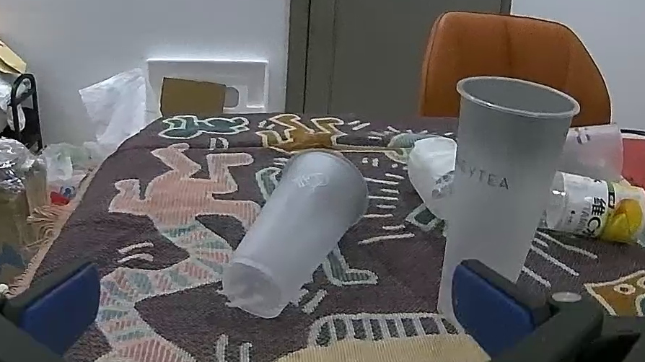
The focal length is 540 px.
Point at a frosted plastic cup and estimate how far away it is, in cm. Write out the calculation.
Position in the image: (317, 200)
Edges: (261, 212), (325, 257)
Apparent size = √((325 - 261)² + (257 - 212)²) = 78 px
Physical size ≈ 6.3 cm
Distance from the camera = focal length × physical size / apparent size = 540 × 6.3 / 78 = 43.6 cm
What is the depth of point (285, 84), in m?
2.015
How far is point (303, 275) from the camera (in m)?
0.401
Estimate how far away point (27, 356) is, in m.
0.071
